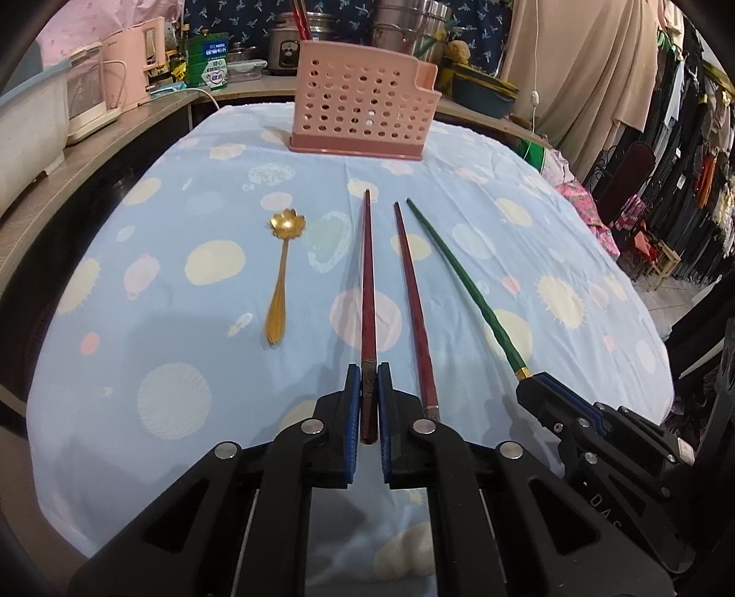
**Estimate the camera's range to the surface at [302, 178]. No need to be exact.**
About 27 centimetres from the camera.

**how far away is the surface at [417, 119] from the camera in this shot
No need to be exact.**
The surface at [417, 119] sits about 31 centimetres away.

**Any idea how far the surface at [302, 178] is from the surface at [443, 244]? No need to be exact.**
It comes to 16 centimetres.

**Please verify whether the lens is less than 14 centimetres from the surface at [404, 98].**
No.

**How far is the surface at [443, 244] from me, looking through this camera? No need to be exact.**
I'd say 23 centimetres.

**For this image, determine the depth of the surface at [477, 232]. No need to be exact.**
I'd estimate 26 centimetres.

